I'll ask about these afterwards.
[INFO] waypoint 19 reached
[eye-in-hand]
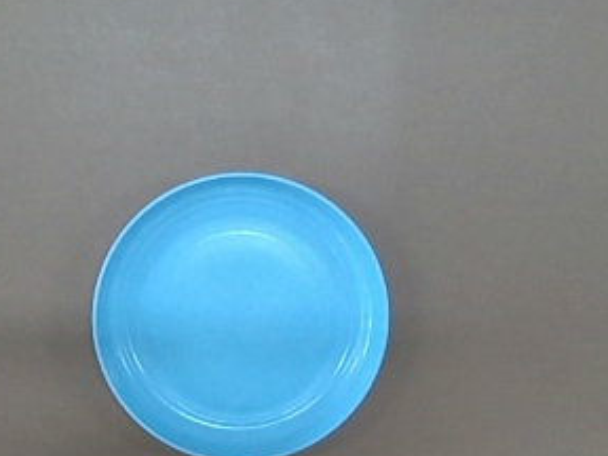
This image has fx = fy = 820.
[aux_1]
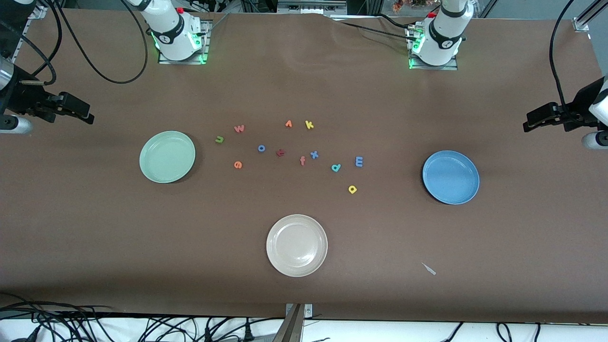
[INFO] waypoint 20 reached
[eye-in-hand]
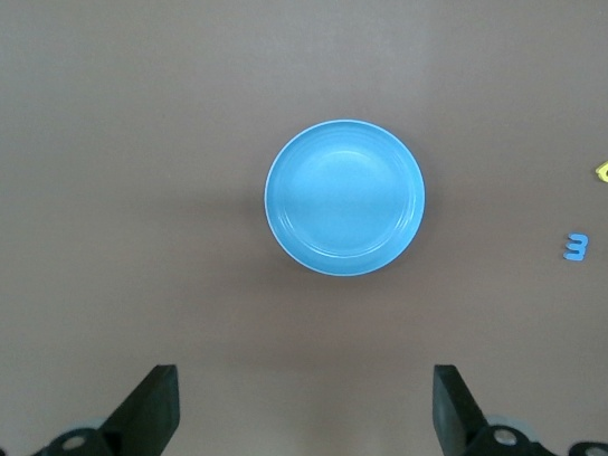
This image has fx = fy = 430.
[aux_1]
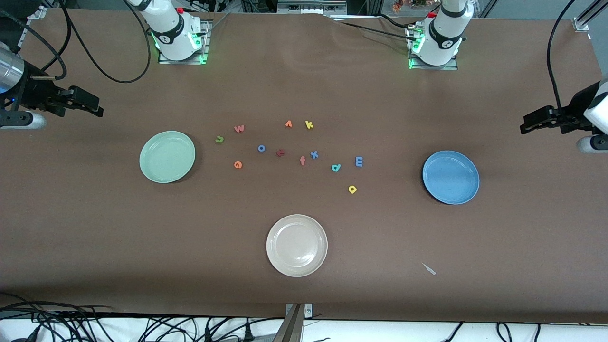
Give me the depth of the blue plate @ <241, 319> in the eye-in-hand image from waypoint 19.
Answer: 0.561 m
